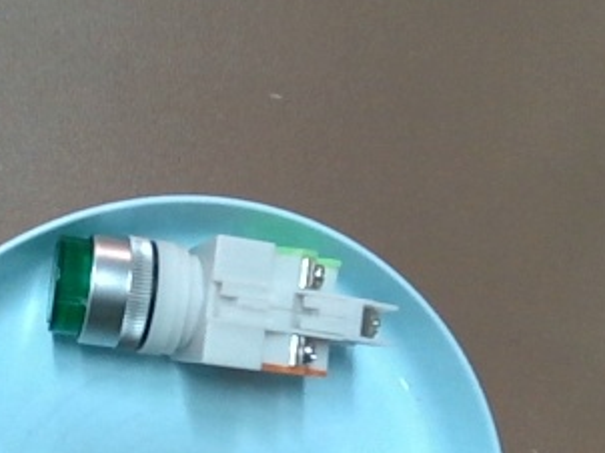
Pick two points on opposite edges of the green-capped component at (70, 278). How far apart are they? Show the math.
Actual size ≈ 2.3 cm
Opposite edges: (65, 333), (75, 237)
Size in the image = √((75 − 65)² + (333 − 237)²) = 97 px
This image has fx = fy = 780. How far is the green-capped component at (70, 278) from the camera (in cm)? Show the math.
Distance from the camera = focal length × actual size ÷ size in the image = 780 × 2.3 ÷ 97 = 18.5 cm
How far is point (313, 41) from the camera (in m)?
0.222
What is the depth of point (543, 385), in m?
0.248
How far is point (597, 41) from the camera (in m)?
0.249
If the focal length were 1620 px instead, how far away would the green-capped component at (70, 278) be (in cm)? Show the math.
Distance from the camera = focal length × actual size ÷ size in the image = 1620 × 2.3 ÷ 97 = 38.4 cm
